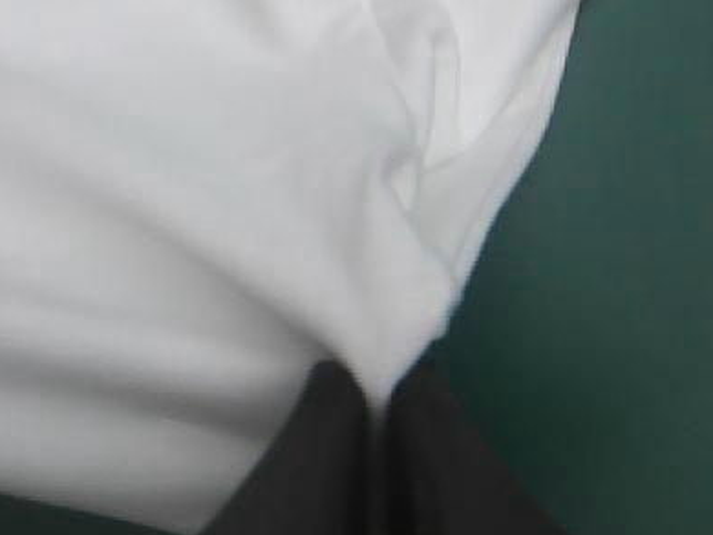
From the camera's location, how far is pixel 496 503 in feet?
0.28

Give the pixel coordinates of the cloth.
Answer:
(88, 104)

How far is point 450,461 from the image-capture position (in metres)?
0.09

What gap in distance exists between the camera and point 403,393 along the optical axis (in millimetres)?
108

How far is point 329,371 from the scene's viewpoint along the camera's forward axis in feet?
0.38

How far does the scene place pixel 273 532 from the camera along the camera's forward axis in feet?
0.27

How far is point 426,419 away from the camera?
0.10m

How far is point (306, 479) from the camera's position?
0.09 meters

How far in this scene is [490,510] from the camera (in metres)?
0.08
